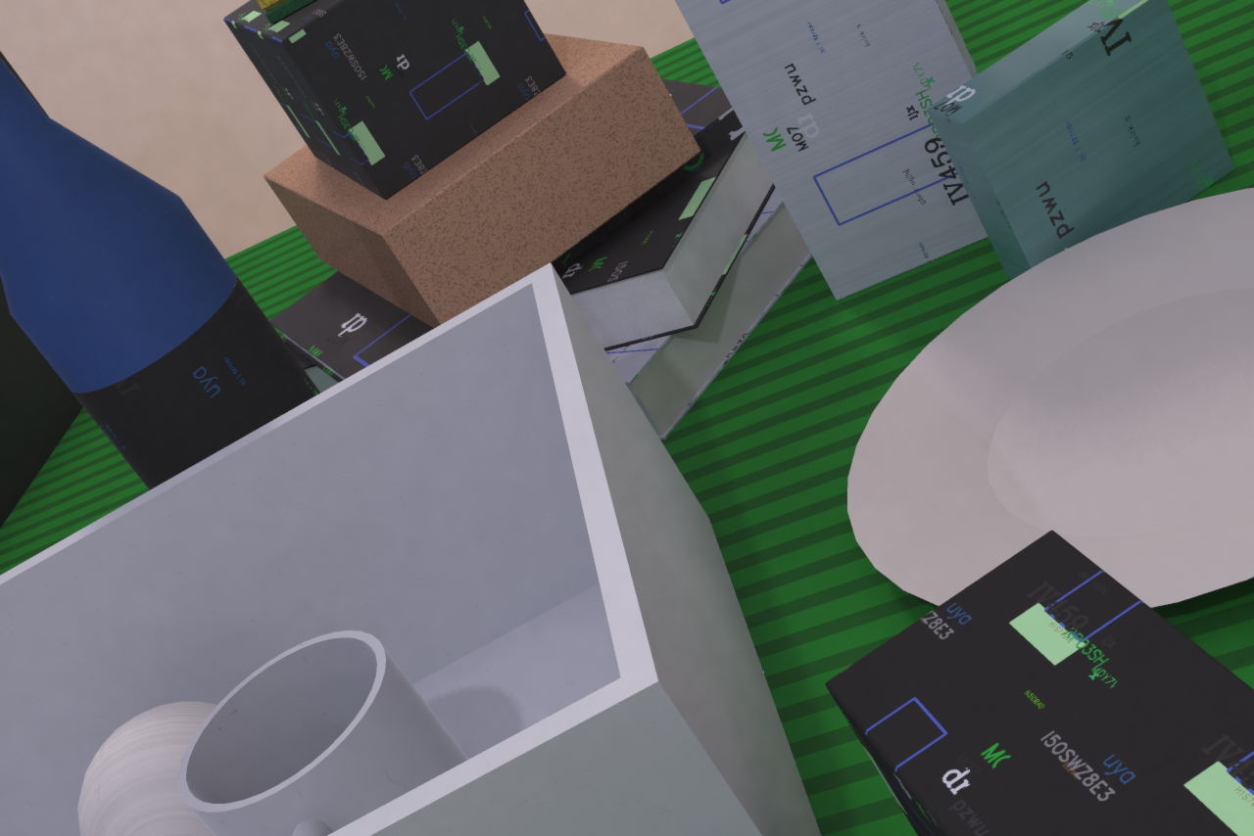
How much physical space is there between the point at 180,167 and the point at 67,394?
2175 mm

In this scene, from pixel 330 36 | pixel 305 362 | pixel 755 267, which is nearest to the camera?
pixel 330 36

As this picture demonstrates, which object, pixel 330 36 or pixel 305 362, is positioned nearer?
pixel 330 36

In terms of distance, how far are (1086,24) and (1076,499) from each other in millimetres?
195

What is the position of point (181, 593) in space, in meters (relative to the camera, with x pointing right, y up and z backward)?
(-0.161, -0.064, -0.655)

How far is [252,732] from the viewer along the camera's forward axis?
0.554 m

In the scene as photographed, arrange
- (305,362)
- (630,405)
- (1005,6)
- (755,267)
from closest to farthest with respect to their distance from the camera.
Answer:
(630,405)
(755,267)
(305,362)
(1005,6)

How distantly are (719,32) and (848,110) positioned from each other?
0.199 feet

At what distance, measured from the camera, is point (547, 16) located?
3.031 metres

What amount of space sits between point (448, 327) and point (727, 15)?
7.06 inches

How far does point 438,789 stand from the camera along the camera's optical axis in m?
0.404

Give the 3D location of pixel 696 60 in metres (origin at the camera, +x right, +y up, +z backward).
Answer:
(0.043, 0.222, -1.124)

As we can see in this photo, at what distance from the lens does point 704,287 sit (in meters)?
0.757

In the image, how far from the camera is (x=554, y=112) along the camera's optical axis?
74.2cm

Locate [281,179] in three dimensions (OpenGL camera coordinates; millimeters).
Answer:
(-166, 115, -870)

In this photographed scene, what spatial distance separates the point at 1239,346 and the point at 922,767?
10.10 inches

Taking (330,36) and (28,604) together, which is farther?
(330,36)

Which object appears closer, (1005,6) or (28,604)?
(28,604)

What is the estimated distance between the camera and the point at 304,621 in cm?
66.7

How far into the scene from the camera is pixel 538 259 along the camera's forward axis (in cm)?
75.4

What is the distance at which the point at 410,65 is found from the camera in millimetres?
744

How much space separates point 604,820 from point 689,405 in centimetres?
36.3

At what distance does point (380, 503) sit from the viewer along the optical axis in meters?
0.650
